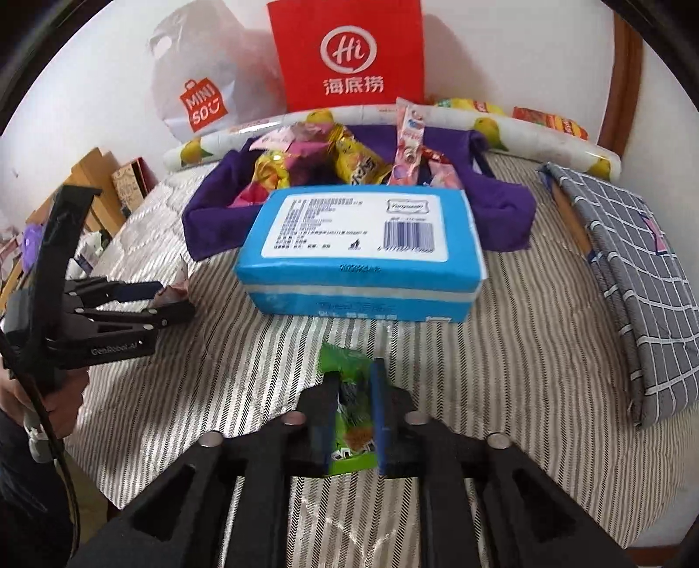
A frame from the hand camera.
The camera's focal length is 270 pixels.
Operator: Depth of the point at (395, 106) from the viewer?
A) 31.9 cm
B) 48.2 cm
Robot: A)
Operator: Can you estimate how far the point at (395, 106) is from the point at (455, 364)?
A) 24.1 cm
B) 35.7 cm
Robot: B)
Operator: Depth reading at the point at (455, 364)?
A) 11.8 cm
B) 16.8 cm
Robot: B)
